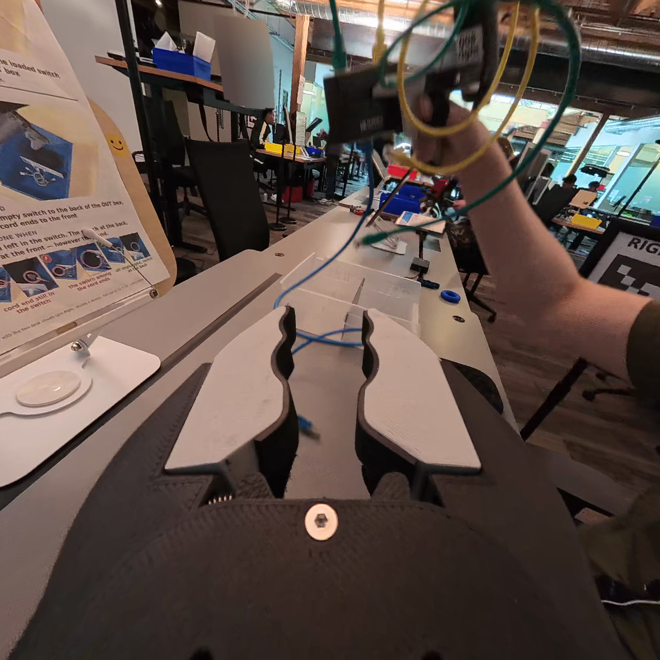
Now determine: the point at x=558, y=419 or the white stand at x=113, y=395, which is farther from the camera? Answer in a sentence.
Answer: Of the point at x=558, y=419 and the white stand at x=113, y=395, the more remote from the camera is the point at x=558, y=419.
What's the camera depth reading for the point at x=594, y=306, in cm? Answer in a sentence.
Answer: The photo places the point at x=594, y=306 at a depth of 35.5cm.
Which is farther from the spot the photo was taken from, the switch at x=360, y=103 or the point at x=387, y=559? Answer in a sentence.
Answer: Of the switch at x=360, y=103 and the point at x=387, y=559, the more remote from the camera is the switch at x=360, y=103.
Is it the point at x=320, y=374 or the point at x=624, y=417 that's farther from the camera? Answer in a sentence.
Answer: Of the point at x=320, y=374 and the point at x=624, y=417, the camera is farther from the point at x=624, y=417.
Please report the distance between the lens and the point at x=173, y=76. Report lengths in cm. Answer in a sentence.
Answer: The scene depth at the point at x=173, y=76 is 176.2cm.
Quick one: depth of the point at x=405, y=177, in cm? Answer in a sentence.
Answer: From the lens, the point at x=405, y=177 is about 145.4cm away.
